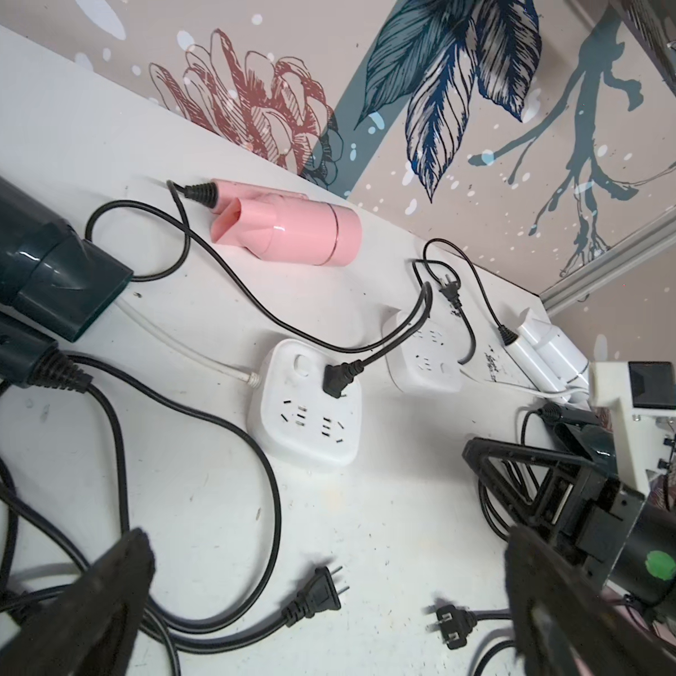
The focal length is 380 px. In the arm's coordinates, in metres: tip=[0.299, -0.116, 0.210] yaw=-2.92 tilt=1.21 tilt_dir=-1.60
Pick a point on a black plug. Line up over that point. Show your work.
Black plug: pixel (341, 374)
Where the gripper would land: (142, 607)
Error right in the picture: about 0.110 m
Error up in the picture: about 0.161 m
Picture right, in the arm's axes = (cos(yaw), sin(yaw)) = (cos(-2.92), sin(-2.92)) = (-0.976, -0.220)
Picture up, in the arm's axes = (-sin(yaw), cos(yaw)) = (0.220, -0.976)
Move = error right * picture right + error up * picture up = 0.110 * (-0.976, -0.220) + 0.161 * (0.220, -0.976) = (-0.072, -0.181) m
Target = tip + move = (0.299, -0.116) + (-0.072, -0.181) = (0.227, -0.297) m
Length of the move = sqrt((-0.072)^2 + (-0.181)^2) = 0.195 m
Lined up to begin with (within 0.02 m)? 0.195 >= 0.02, so no
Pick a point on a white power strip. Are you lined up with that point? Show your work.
White power strip: pixel (303, 426)
Where the gripper would land: (142, 607)
Error right in the picture: about 0.085 m
Error up in the picture: about 0.116 m
Picture right, in the arm's axes = (cos(yaw), sin(yaw)) = (cos(-2.92), sin(-2.92)) = (-0.976, -0.220)
Picture up, in the arm's axes = (-sin(yaw), cos(yaw)) = (0.220, -0.976)
Move = error right * picture right + error up * picture up = 0.085 * (-0.976, -0.220) + 0.116 * (0.220, -0.976) = (-0.057, -0.132) m
Target = tip + move = (0.299, -0.116) + (-0.057, -0.132) = (0.242, -0.248) m
Length of the move = sqrt((-0.057)^2 + (-0.132)^2) = 0.144 m
Lined up (within 0.02 m)? 0.144 >= 0.02, so no
